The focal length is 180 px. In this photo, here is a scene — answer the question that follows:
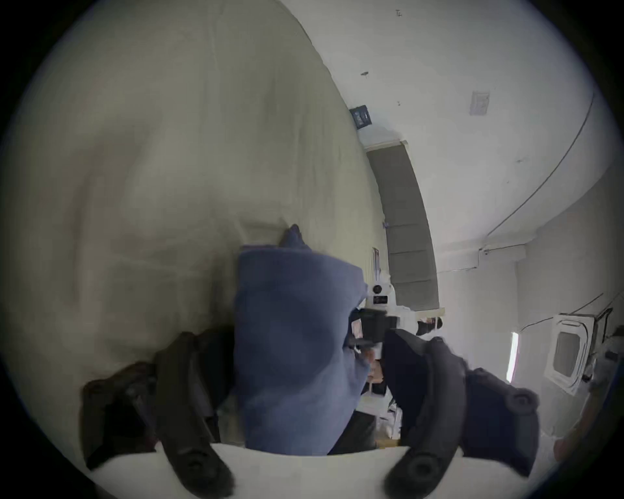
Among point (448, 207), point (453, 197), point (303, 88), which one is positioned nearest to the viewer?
point (303, 88)

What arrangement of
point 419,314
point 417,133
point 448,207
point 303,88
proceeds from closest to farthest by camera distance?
point 303,88
point 419,314
point 417,133
point 448,207

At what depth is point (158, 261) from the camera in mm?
61

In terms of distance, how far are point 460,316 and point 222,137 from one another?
18.944 ft

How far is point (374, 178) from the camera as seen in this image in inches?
42.40

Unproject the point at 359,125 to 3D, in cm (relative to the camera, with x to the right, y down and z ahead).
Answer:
(32.2, -85.1, 104.1)

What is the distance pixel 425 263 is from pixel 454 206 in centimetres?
195.1

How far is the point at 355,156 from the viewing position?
62.3 centimetres

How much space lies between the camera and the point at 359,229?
466 millimetres

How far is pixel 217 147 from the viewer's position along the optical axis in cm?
8.9

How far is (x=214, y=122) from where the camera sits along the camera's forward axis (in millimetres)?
85

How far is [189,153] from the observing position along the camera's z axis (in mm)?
72

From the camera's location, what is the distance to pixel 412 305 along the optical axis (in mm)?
870

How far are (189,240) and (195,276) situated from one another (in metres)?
0.02

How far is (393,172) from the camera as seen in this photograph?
1069 mm

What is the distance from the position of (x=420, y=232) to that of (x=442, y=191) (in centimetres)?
137.5

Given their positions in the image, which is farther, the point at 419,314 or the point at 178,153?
the point at 419,314

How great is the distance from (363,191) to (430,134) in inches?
41.49

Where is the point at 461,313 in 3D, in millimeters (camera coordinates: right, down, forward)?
(4037, 1706, 3764)

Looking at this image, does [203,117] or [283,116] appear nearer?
[203,117]

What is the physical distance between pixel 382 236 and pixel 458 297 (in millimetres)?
4950

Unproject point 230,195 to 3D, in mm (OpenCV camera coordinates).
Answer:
(-48, -32, 99)

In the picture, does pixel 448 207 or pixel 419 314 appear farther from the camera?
pixel 448 207
